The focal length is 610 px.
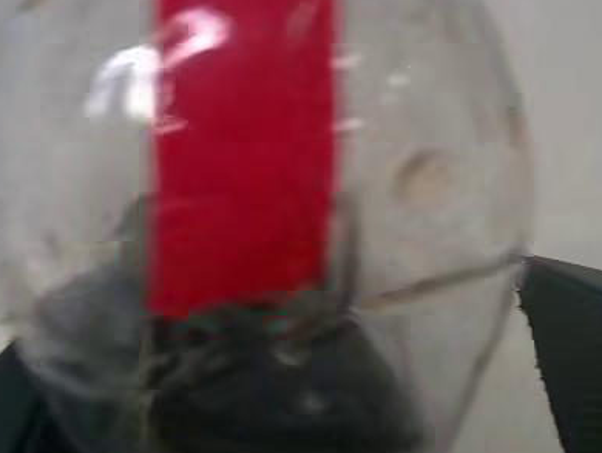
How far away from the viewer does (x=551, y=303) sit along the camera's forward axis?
0.287ft

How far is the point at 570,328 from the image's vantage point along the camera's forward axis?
0.273 ft

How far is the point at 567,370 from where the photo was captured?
0.084 meters

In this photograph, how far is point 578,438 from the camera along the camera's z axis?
0.267ft

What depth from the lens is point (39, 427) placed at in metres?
0.066
